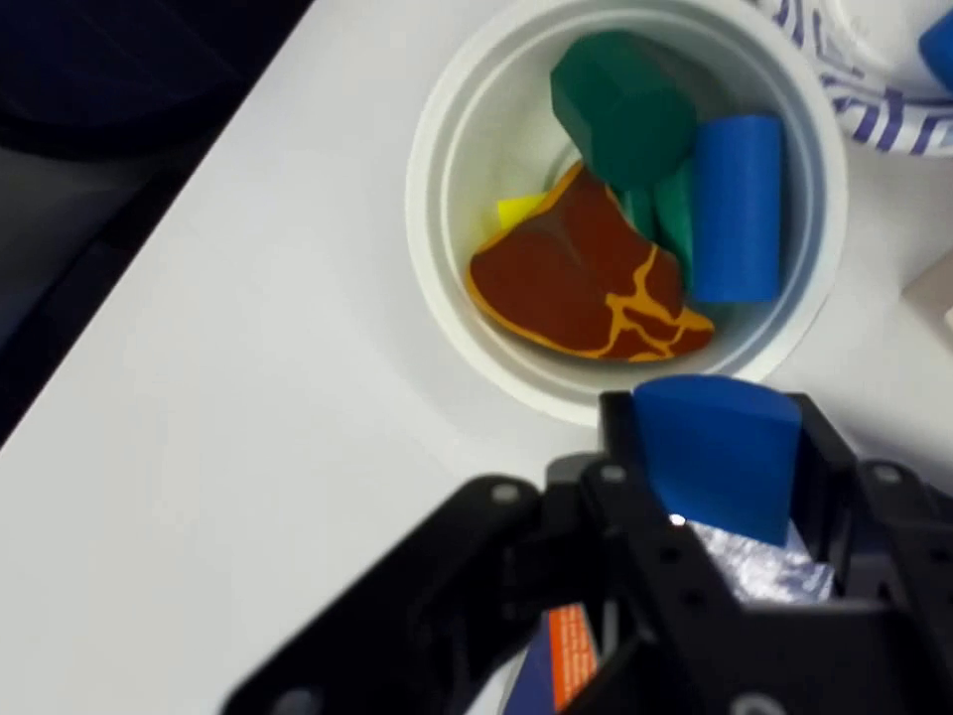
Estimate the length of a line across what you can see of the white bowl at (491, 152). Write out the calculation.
True size: about 15.4 cm
Edges: (407, 212), (846, 212)
Apparent size = 846 - 407 = 439 px
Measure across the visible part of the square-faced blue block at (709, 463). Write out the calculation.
True size: about 3.3 cm
Edges: (702, 523), (721, 378)
Apparent size = sqrt((721 - 702)^2 + (523 - 378)^2) = 146 px
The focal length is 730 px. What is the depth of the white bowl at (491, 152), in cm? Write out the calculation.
Depth = focal length * true size / apparent size = 730 * 15.4 / 439 = 25.6 cm
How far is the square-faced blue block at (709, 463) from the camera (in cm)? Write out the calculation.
Depth = focal length * true size / apparent size = 730 * 3.3 / 146 = 16.5 cm
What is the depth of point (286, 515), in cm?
37.4
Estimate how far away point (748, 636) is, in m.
0.080
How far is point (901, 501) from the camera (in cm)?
11.9
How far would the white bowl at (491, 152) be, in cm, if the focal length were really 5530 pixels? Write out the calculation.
Depth = focal length * true size / apparent size = 5530 * 15.4 / 439 = 194.0 cm
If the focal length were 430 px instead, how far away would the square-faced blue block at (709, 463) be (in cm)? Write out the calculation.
Depth = focal length * true size / apparent size = 430 * 3.3 / 146 = 9.7 cm
